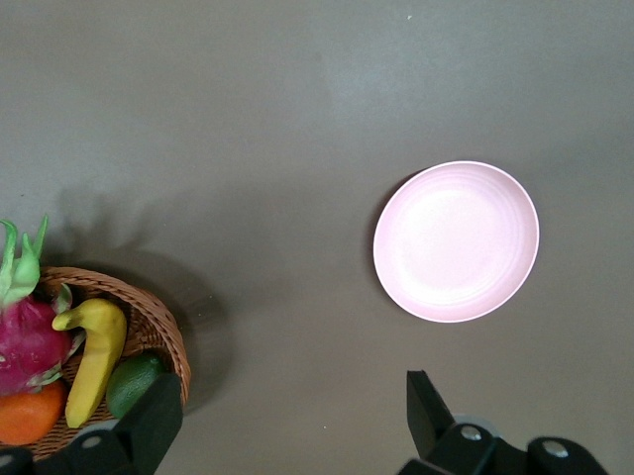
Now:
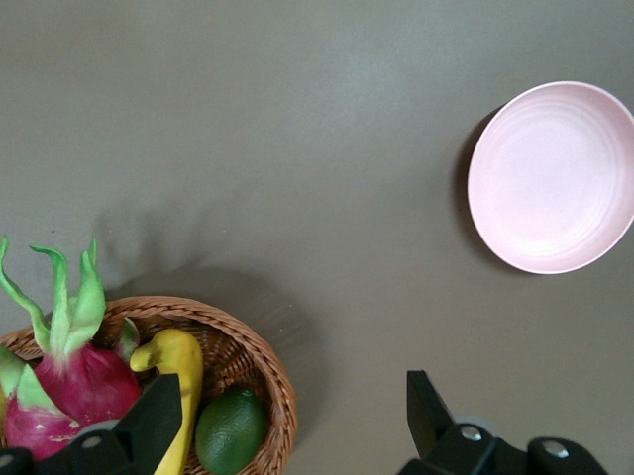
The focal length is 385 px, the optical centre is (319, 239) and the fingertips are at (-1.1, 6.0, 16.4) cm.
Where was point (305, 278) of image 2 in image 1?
[227, 278]
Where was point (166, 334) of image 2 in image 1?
[91, 304]
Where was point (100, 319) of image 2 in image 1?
[35, 283]
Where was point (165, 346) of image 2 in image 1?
[86, 313]
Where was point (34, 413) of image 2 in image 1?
out of view
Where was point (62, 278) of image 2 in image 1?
[11, 245]
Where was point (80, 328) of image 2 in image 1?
[18, 287]
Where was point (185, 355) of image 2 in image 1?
[106, 322]
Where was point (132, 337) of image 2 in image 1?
[66, 299]
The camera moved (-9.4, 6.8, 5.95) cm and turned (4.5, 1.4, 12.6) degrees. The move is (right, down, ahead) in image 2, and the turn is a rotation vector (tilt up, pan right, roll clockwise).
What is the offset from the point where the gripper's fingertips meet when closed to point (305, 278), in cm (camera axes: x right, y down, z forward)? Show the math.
In image 1: (227, 278)
Lens distortion: small
Without the rotation = (227, 278) rotated by (-4.5, -1.4, -12.6) degrees = (230, 330)
Disparity in x = 230 - 305 = -75 px
Pixels from centre = 230 - 319 = -89 px
Depth = (focal length × move right - pixels from centre × move ahead) / disparity = (385 × (-9.4) - (-89) × 5.95) / (-75) = (-3619 - (-529.55)) / (-75) = -3089.45 / (-75) = 41.2 cm
Right of the camera = (x - centre x) × depth / focal length = (305 - 319) × 41.2 / 385 = -1.5 cm
Down from the camera = (y - centre y) × depth / focal length = (278 - 239) × 41.2 / 385 = 4.2 cm
From the fingertips = (right, down, depth) - fingertips = (-1.5, 4.2, 41.2) - (-1.1, 6.0, 16.4) = (-0.4, -1.8, 24.8) cm
Between the fingers? no
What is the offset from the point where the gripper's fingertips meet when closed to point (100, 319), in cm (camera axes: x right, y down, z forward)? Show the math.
In image 1: (35, 283)
Lens distortion: small
Without the rotation = (35, 283) rotated by (-4.5, -1.4, -12.6) degrees = (35, 379)
Disparity in x = 35 - 100 = -65 px
Pixels from centre = 35 - 319 = -284 px
Depth = (focal length × move right - pixels from centre × move ahead) / disparity = (385 × (-9.4) - (-284) × 5.95) / (-65) = (-3619 - (-1689.8)) / (-65) = -1929.2 / (-65) = 29.7 cm
Right of the camera ≈ -17.1 cm
Down from the camera ≈ 6.3 cm
From the fingertips = (right, down, depth) - fingertips = (-17.1, 6.3, 29.7) - (-1.1, 6.0, 16.4) = (-16.0, 0.3, 13.3) cm
Between the fingers? no
